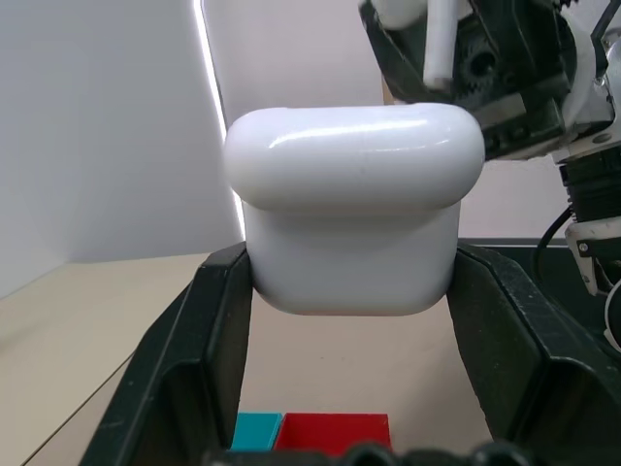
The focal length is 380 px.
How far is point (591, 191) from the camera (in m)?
0.243
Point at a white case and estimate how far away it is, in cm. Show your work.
Position in the image: (353, 209)
Endpoints: (244, 214), (459, 208)
Apparent size = sqrt((459 - 244)**2 + (214 - 208)**2) = 215 px
Physical size ~ 4.6 cm
Depth = focal length * physical size / apparent size = 380 * 4.6 / 215 = 8.1 cm
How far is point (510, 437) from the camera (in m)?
0.065
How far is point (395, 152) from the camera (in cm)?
6.9
